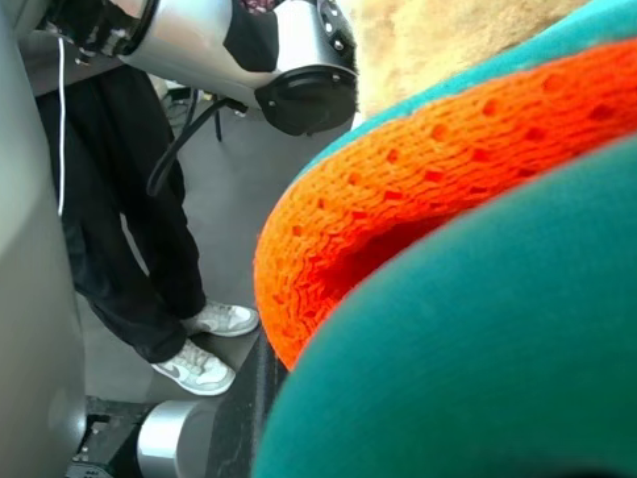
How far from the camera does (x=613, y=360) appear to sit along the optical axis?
0.161ft

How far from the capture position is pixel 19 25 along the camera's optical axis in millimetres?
268

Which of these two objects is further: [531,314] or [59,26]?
[59,26]

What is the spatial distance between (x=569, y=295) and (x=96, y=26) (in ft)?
0.991

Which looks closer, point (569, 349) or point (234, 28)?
point (569, 349)

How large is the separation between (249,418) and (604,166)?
48mm

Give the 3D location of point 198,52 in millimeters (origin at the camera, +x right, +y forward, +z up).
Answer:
(-72, 314, 112)

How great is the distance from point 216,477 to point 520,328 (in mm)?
41

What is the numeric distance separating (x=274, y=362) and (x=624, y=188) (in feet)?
0.145

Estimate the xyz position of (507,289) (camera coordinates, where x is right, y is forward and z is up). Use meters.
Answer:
(0.017, 0.048, -0.005)

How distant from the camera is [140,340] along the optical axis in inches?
37.63

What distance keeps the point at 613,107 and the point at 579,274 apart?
1.6 cm

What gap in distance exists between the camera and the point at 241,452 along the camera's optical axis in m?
0.063

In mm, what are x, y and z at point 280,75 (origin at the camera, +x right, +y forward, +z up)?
(-24, 338, 105)

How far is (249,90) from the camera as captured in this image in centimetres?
34.2

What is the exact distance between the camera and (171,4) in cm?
29.6

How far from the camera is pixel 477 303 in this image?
0.049 m

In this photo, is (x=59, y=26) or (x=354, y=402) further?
(x=59, y=26)

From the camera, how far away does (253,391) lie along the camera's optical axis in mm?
69

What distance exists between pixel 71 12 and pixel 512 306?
30.2 centimetres

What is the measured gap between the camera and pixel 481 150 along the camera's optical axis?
0.170 feet
